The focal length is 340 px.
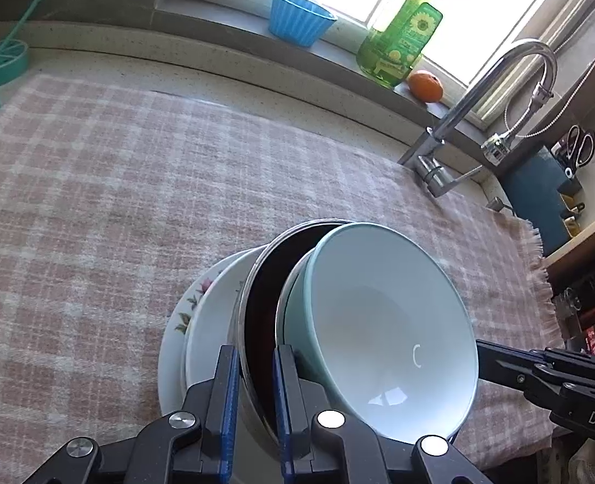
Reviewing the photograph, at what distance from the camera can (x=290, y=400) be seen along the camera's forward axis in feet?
0.277

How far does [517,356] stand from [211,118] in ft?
1.215

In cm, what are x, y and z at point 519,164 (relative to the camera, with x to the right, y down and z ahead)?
(55.8, -20.0, 68.9)

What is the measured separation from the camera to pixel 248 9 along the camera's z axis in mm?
500

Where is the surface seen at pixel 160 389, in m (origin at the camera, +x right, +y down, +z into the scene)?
(-0.076, 0.083, 0.164)

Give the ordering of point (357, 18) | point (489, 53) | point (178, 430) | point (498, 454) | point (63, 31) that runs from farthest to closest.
point (489, 53) → point (357, 18) → point (63, 31) → point (498, 454) → point (178, 430)

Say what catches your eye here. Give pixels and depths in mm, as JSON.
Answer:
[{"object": "pink checked cloth", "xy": [72, 210], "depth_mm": 221}, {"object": "tilted pale blue bowl", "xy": [388, 325], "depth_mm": 162}, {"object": "dark metal bowl", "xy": [260, 299], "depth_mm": 143}, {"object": "orange", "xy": [425, 86], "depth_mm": 579}]

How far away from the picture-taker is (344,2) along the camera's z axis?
1.764 feet

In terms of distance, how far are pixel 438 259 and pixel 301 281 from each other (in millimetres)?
335

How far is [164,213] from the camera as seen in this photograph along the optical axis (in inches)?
10.20

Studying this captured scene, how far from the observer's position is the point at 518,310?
0.468 m

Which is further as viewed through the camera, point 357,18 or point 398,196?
point 357,18

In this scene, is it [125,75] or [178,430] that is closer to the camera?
[178,430]

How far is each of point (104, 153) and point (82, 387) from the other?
207 mm

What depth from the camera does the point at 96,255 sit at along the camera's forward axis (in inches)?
8.44

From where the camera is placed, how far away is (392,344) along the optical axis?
0.156 m

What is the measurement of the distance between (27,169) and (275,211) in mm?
238

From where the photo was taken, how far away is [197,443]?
0.228 feet
